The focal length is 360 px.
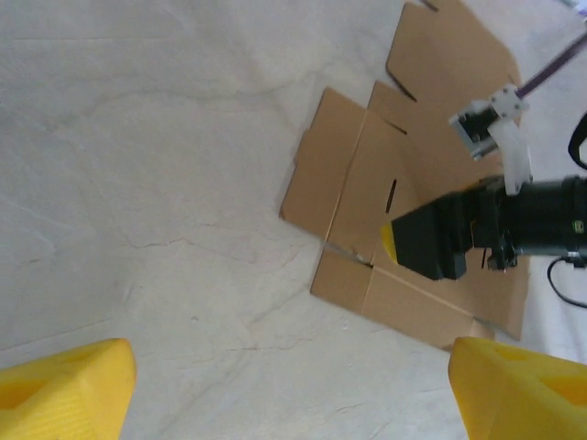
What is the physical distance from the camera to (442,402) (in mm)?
364

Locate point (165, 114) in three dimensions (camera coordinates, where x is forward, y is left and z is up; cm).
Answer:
(28.1, 9.6, 8.4)

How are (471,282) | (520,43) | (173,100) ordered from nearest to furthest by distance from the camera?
(173,100)
(471,282)
(520,43)

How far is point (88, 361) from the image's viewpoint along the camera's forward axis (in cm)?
7.6

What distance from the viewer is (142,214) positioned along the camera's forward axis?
26.1cm

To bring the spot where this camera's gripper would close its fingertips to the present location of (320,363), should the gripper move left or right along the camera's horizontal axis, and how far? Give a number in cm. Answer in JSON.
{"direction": "right", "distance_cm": 2.7}

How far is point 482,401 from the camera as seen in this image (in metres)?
0.079

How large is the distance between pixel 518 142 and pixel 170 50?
0.920 ft

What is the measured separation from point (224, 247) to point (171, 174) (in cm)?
7.0

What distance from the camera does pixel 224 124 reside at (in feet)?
0.993

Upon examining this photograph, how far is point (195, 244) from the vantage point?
0.905 feet

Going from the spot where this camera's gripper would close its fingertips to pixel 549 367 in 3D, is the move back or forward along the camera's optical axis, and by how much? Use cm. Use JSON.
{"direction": "back", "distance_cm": 2.1}

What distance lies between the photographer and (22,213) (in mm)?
228

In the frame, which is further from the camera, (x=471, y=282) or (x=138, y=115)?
(x=471, y=282)

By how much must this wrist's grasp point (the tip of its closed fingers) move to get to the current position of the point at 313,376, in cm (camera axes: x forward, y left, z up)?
(21.0, -2.0, -9.6)

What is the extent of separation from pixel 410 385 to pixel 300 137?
26.2cm

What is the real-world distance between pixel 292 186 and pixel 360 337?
153 millimetres

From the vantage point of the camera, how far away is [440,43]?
46.1 centimetres

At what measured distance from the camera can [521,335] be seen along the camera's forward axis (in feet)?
1.445

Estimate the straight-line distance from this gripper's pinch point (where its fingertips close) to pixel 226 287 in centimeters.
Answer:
19.5

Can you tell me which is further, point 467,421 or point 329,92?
point 329,92

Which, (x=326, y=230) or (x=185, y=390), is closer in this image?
(x=185, y=390)

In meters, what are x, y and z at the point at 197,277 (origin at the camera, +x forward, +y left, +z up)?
(0.272, 0.068, -0.042)

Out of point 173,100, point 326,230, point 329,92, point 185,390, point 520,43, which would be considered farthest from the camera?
point 520,43

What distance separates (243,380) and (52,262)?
6.24 inches

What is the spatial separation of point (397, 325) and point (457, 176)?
0.660 feet

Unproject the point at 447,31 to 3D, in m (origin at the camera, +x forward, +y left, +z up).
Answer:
(0.471, -0.210, 0.251)
